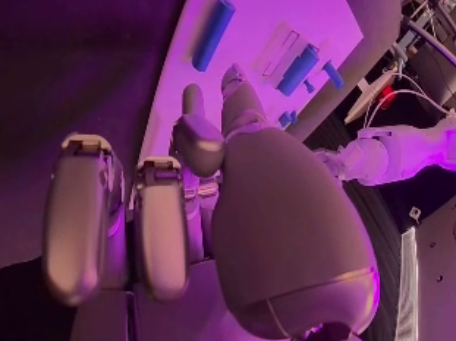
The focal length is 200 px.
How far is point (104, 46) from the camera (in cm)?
11.0
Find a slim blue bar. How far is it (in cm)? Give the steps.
Location: (213, 32)
Edge pixels: (195, 67), (227, 1)
Size in the image = sqrt((227 - 195)^2 + (67 - 1)^2) = 73 px
Physical size: about 4.8 cm
Distance from the camera = focal length * physical size / size in the image = 200 * 4.8 / 73 = 13.2 cm
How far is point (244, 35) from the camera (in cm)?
17.3
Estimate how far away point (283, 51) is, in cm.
20.7
